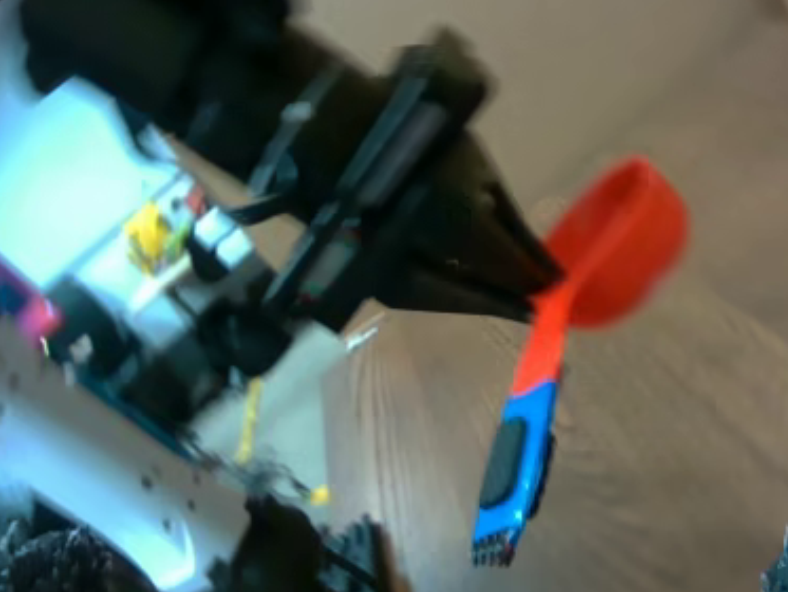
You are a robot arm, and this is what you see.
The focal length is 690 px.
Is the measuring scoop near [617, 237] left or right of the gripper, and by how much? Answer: right 5 cm
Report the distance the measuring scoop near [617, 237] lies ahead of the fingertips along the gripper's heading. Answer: 13 cm
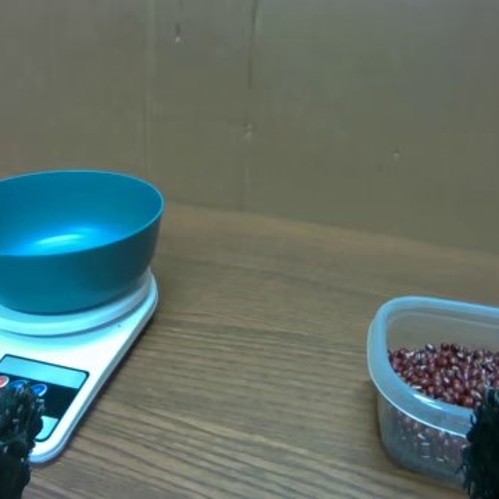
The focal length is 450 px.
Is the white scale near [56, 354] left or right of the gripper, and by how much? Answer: left 15 cm
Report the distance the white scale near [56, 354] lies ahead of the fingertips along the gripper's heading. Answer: 19 cm
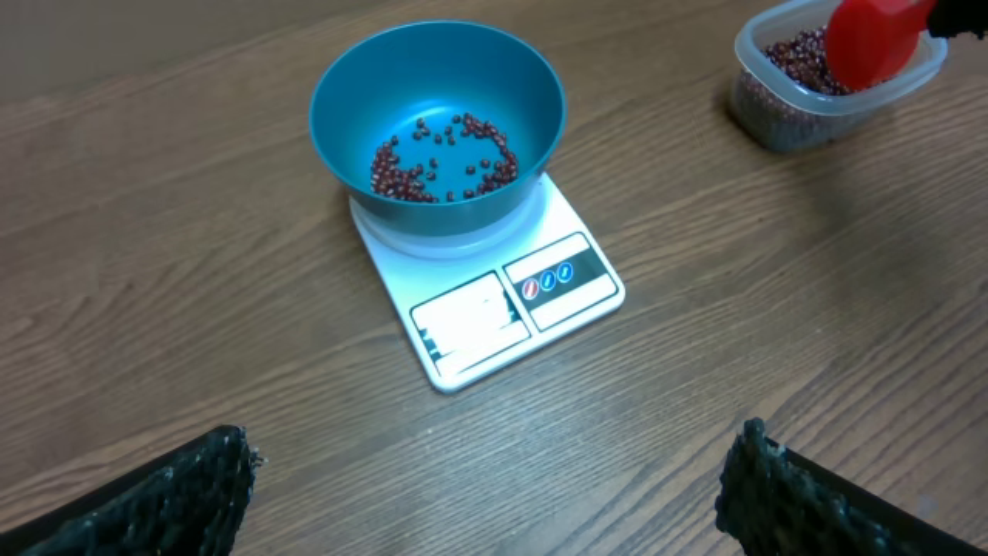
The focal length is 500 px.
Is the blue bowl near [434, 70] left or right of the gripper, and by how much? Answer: left 5 cm
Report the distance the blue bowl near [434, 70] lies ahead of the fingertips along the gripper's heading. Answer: 35 cm
